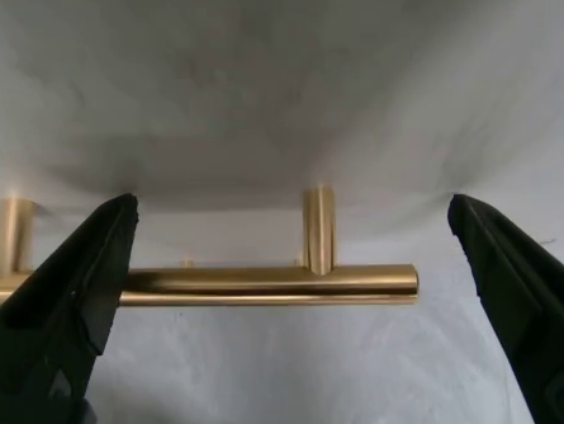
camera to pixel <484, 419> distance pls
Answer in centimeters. approximately 47cm
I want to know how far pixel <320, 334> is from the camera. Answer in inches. approximately 19in
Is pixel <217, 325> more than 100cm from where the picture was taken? no
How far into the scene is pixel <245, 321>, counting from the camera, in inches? approximately 20in
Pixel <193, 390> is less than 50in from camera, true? yes
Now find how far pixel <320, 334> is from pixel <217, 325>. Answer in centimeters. approximately 12cm
